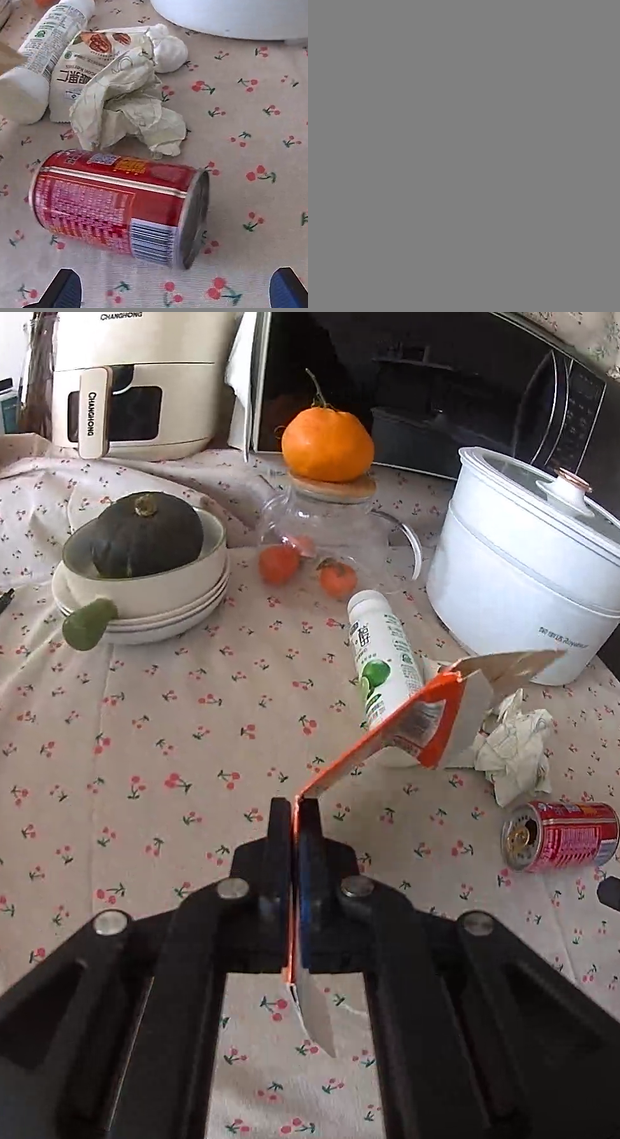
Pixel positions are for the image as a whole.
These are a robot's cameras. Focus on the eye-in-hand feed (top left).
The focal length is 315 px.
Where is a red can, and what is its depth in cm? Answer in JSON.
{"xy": [118, 207], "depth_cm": 13.7}
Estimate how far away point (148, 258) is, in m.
0.142
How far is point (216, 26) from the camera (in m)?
0.231
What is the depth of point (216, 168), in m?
0.195
